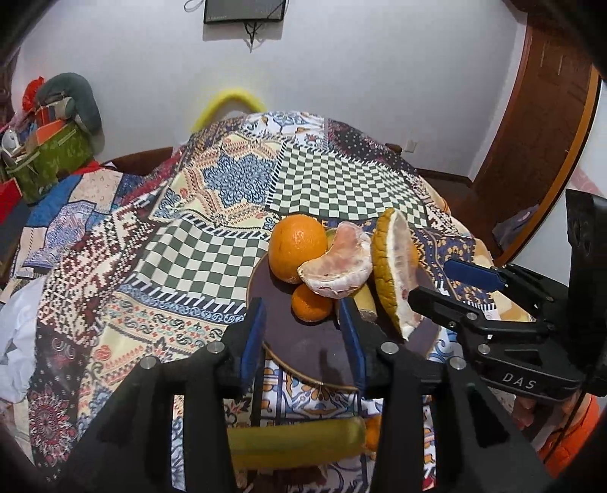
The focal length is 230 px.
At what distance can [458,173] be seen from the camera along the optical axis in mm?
1805

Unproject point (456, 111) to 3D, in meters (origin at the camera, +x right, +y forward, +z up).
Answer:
(1.168, 1.291, 1.026)

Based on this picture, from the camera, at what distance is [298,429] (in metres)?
0.121

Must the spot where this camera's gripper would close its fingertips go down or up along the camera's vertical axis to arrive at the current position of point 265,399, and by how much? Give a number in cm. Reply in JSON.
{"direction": "down", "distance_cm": 8.6}

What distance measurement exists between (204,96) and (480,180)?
91.12 inches

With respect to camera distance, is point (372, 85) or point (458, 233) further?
point (372, 85)

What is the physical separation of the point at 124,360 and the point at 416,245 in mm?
357

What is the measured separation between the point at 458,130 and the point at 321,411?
6.808 feet

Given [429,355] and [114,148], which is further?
[114,148]

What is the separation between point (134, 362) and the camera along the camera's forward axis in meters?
0.140

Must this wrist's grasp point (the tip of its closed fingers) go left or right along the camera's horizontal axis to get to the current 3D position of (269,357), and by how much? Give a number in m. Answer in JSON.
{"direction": "left", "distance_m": 0.029}

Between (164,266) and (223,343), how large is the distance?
17.9 cm

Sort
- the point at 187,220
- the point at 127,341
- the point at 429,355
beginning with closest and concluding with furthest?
the point at 127,341, the point at 429,355, the point at 187,220

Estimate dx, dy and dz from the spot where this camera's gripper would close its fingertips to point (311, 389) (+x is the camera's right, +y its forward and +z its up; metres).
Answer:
(0.006, 0.033, -0.082)

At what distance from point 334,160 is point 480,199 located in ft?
6.757

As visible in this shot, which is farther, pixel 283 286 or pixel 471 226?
pixel 471 226

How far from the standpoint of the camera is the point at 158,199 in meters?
0.283

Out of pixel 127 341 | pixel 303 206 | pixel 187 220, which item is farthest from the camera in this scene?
pixel 303 206

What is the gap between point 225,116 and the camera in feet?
3.697

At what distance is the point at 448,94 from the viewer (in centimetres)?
118.2

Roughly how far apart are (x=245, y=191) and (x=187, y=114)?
1131 millimetres

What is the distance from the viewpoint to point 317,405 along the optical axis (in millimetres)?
154

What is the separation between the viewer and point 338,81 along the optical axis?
1.097 meters

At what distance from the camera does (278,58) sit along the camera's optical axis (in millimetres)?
944

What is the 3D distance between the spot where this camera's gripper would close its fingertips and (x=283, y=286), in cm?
10.2

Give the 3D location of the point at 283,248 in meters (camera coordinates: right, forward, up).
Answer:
(-0.018, 0.202, -0.003)

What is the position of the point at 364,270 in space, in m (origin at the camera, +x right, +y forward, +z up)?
(0.048, 0.183, -0.021)
